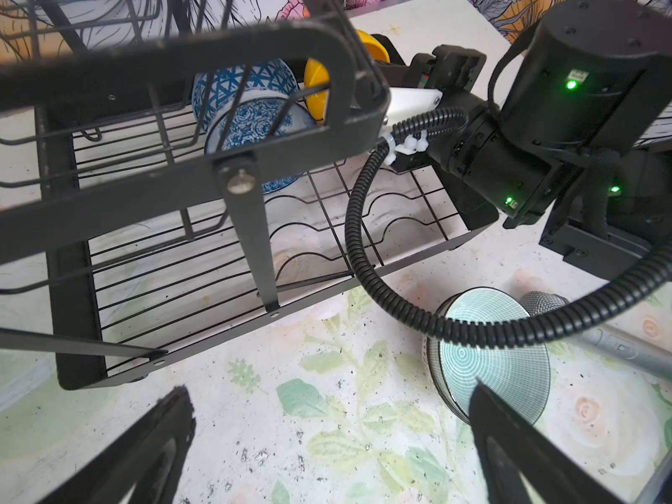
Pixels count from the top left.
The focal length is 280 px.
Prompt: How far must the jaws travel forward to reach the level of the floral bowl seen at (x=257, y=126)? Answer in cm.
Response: 28.1

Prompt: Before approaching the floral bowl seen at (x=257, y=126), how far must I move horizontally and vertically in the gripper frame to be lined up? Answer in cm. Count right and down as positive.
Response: (-8.0, -5.4)

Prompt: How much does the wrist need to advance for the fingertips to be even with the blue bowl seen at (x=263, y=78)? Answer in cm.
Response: 24.6

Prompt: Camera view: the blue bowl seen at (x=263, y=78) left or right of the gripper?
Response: left

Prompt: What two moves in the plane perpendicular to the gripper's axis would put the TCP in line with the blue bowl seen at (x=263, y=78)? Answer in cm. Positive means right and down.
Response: (-6.2, -9.8)

